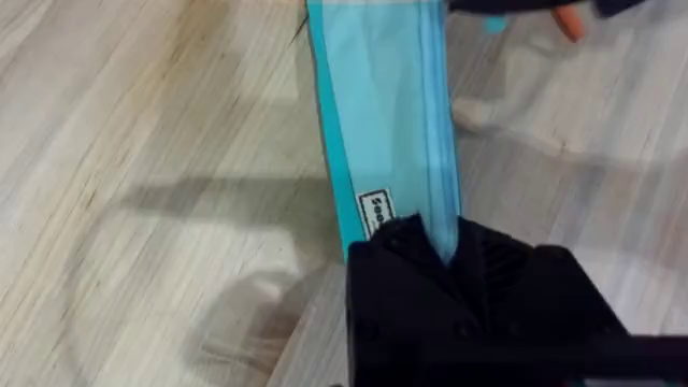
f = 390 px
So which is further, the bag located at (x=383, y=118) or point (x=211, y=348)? point (x=211, y=348)
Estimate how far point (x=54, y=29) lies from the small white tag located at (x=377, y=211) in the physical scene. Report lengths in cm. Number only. 22.9
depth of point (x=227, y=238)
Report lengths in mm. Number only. 247
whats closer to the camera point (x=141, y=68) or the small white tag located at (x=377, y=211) small white tag located at (x=377, y=211)
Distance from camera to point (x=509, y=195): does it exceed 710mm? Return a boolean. False
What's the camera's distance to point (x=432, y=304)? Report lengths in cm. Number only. 13.3
